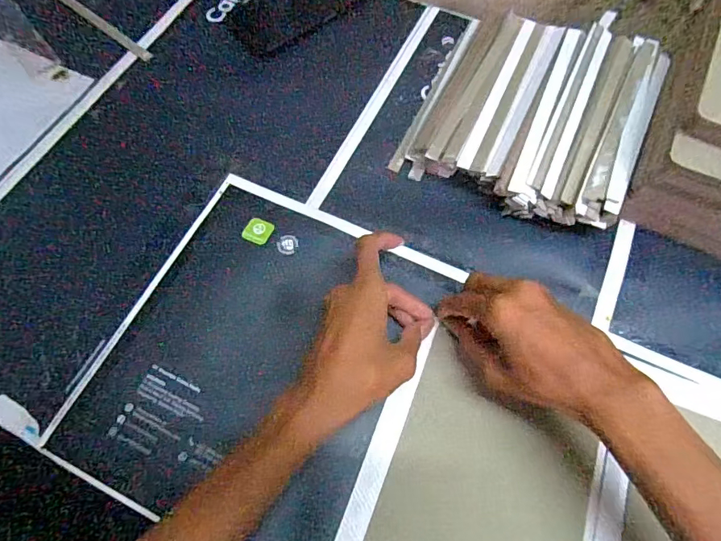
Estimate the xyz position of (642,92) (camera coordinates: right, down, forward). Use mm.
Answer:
(276, -174, 435)

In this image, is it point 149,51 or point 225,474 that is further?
point 149,51

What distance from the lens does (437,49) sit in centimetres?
52.5

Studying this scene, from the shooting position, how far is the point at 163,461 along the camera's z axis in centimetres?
35.9

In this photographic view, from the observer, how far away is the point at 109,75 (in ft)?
1.641

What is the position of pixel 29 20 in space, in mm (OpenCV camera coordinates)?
(-397, -301, 541)

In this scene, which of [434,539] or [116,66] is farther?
[116,66]

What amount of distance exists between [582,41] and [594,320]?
0.952ft

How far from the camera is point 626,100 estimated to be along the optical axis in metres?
0.430

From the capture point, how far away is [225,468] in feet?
1.183

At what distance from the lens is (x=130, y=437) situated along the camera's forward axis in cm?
36.4

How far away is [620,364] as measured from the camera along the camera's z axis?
0.295 metres

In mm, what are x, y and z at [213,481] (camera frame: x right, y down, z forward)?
(-111, 159, 354)

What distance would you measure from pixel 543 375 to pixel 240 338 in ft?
0.803

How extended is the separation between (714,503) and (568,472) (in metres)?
0.109

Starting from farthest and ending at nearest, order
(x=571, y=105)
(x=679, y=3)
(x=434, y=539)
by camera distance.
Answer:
(x=679, y=3) > (x=571, y=105) > (x=434, y=539)

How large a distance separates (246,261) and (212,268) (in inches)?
1.22

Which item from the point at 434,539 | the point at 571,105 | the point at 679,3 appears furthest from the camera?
the point at 679,3

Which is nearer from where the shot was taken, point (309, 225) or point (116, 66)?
point (309, 225)

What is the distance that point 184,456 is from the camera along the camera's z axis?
35.9 cm

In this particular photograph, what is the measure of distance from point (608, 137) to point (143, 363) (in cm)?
45.9

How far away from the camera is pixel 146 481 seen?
35.3 centimetres

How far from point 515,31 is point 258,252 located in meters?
0.362
